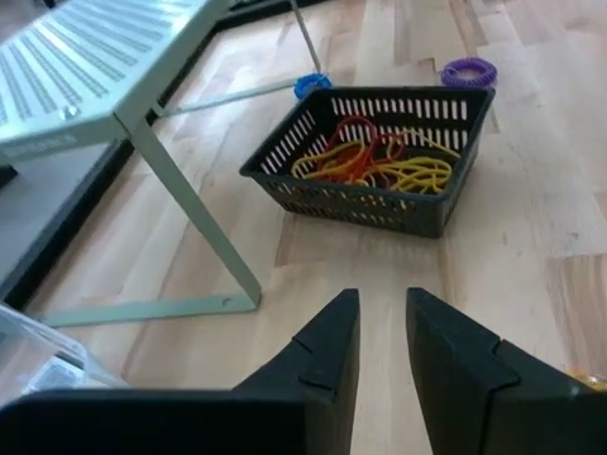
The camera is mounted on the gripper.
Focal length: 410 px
Question: For this image, determine the depth of the surface at (55, 360). A rough figure will do.
Answer: About 258 millimeters.

Question: How far away does the surface at (533, 367) sit from the point where this was shot? A rough figure will do.
Answer: About 61 millimeters.

Question: What depth does the camera see the surface at (51, 99) at? A rough figure will do.
Answer: About 222 millimeters.

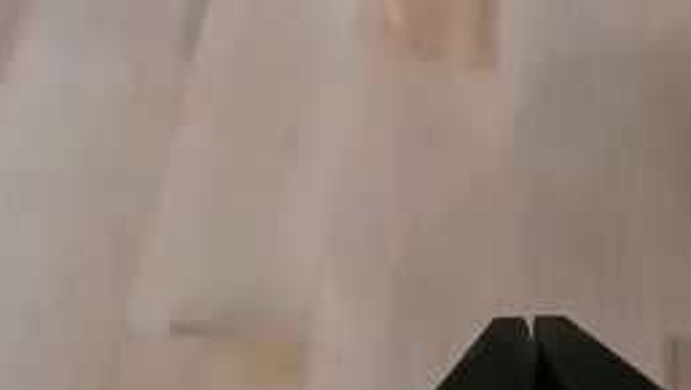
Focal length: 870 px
Question: For this image, determine the depth of the surface at (353, 243). A rough figure will do.
Answer: About 223 millimeters.

Question: How far away does the surface at (434, 221) sit from the point where this was shot? A rough figure will do.
Answer: About 228 millimeters.

Question: What depth does the camera see the surface at (563, 195) at? A rough figure will do.
Answer: About 235 millimeters.

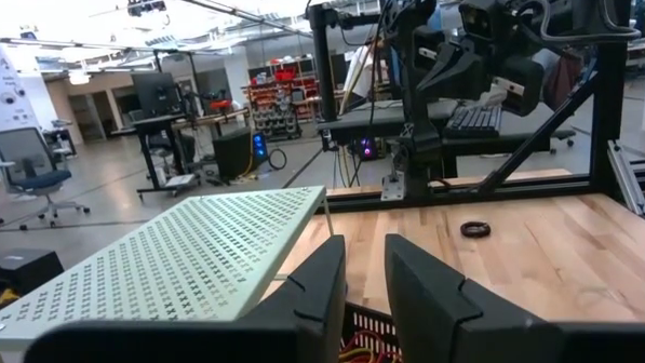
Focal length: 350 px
Question: For this image, determine the depth of the surface at (82, 25). A rough figure will do.
Answer: About 4956 millimeters.

Question: How far away does the surface at (540, 311) sit from the point where this was shot? A rough figure will do.
Answer: About 401 millimeters.

Question: What depth does the camera see the surface at (79, 41) at? A rough figure will do.
Answer: About 5018 millimeters.

